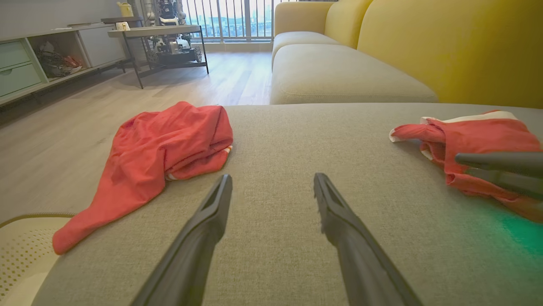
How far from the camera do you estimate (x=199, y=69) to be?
2.282 m

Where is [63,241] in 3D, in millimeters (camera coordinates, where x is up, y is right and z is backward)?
(-100, -217, -207)

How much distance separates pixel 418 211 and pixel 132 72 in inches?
108.66

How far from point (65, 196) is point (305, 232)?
102.6cm

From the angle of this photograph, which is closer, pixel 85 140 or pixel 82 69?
pixel 85 140

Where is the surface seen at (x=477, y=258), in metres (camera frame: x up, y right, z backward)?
(-0.104, 0.194, -0.179)

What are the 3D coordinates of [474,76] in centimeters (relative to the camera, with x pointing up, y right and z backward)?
(20.9, 60.8, -58.2)

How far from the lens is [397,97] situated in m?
0.682

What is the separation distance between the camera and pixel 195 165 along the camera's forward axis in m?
0.269

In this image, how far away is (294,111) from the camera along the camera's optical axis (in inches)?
17.18

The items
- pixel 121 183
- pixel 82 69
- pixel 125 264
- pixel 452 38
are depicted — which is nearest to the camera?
pixel 125 264

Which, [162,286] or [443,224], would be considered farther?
[443,224]

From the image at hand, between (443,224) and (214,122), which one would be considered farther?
(214,122)

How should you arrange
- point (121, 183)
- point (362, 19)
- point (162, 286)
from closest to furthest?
1. point (162, 286)
2. point (121, 183)
3. point (362, 19)

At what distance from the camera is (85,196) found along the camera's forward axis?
0.791 meters

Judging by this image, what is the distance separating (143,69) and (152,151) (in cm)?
261.6

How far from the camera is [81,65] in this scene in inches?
69.92

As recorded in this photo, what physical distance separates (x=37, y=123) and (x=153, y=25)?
1550 mm

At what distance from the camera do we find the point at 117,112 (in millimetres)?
1393

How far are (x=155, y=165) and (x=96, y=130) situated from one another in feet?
4.302

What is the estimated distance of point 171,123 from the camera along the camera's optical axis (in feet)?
1.013

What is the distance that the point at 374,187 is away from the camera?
0.246 metres

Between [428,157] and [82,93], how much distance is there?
239.0 cm
